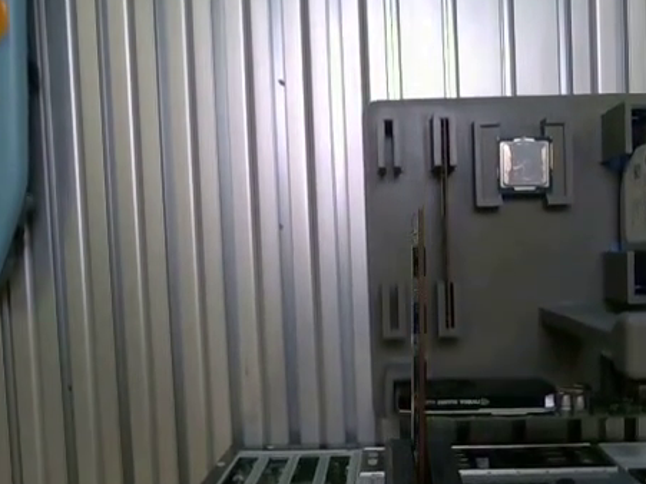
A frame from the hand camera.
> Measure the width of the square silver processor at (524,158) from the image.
Around 3.4 cm, I'd say.
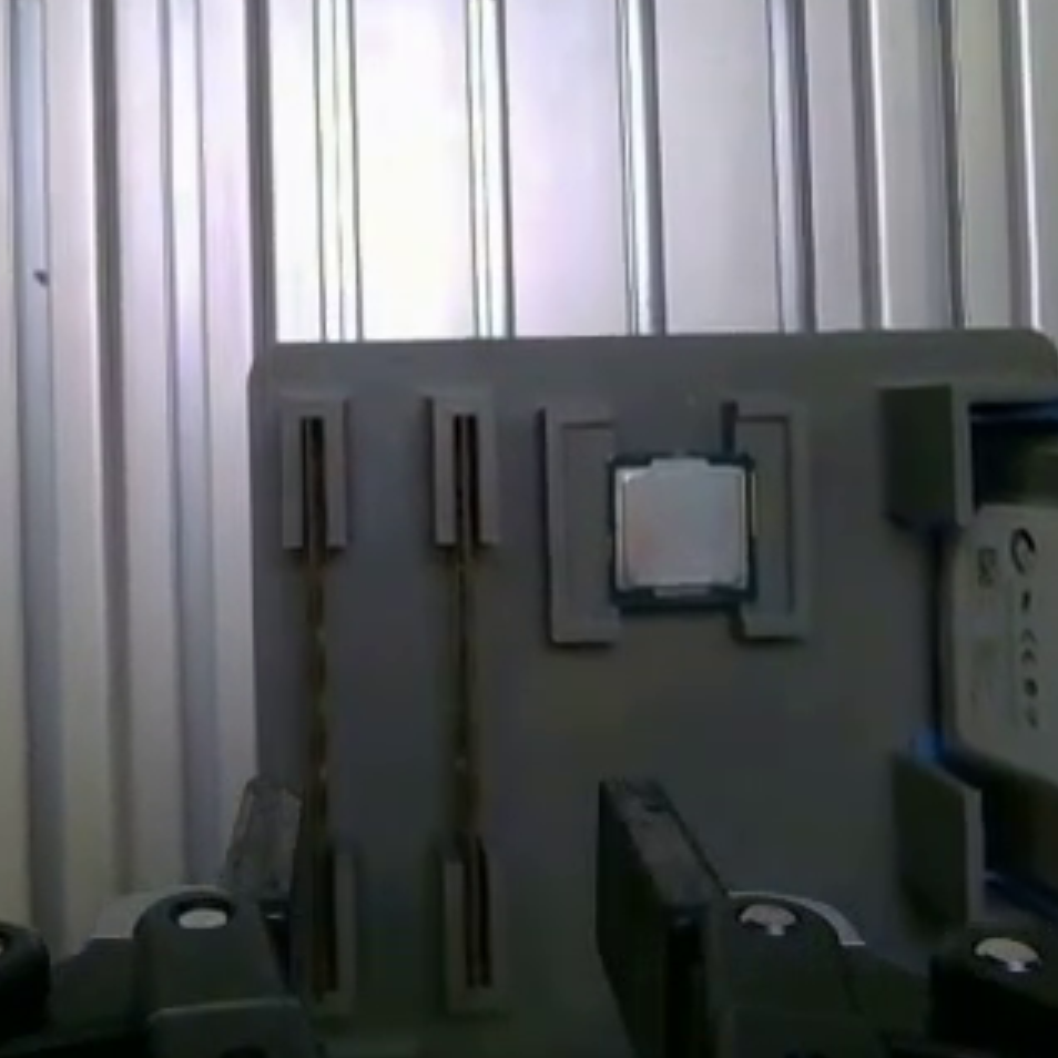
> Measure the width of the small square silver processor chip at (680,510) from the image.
Around 3.4 cm, I'd say.
